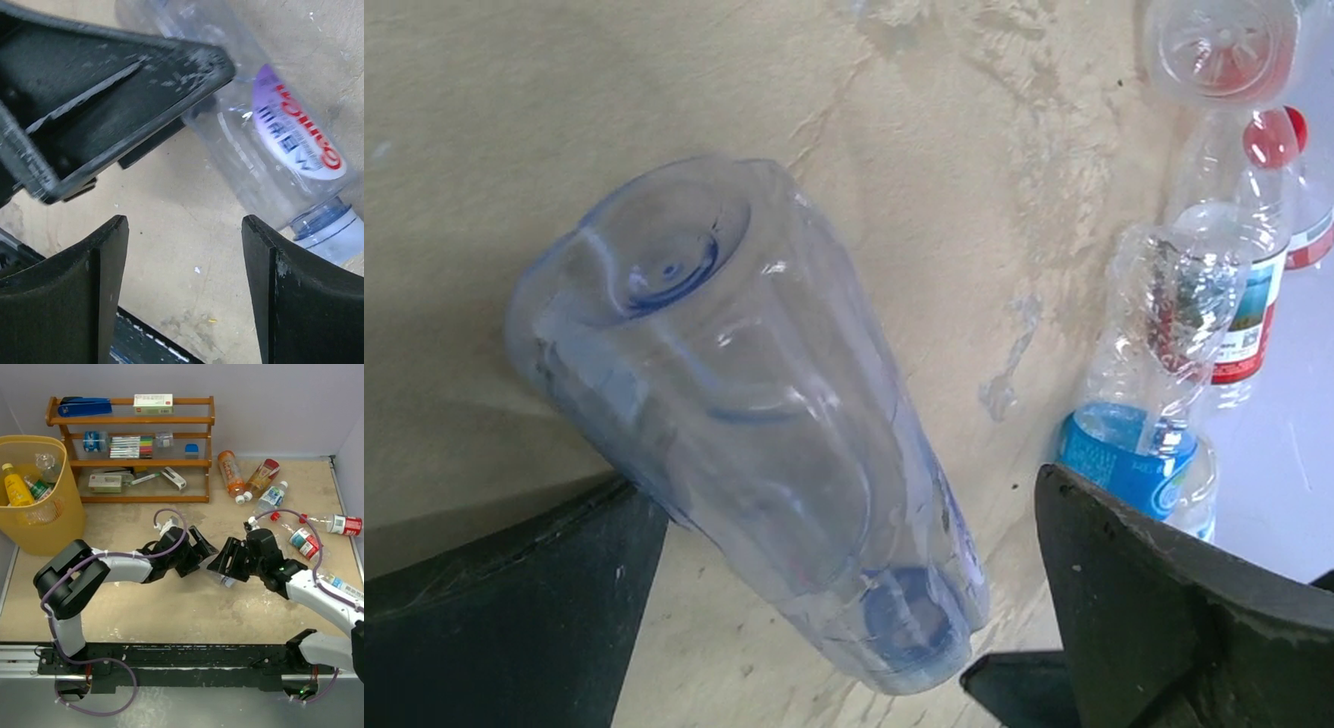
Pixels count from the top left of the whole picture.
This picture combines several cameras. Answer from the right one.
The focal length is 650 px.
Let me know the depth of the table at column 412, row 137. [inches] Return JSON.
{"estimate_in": 4.0}
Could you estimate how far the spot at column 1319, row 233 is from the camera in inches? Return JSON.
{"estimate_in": 17.6}
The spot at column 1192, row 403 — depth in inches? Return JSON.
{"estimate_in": 13.8}
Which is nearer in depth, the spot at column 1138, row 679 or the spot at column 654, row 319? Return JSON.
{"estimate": "spot at column 1138, row 679"}
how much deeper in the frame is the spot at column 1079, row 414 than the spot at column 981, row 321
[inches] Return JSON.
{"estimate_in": 3.8}
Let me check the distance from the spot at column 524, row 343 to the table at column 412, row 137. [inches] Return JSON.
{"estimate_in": 1.4}
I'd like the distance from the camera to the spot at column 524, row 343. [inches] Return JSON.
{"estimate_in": 4.7}
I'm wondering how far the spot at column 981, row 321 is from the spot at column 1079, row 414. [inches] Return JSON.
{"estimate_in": 5.1}
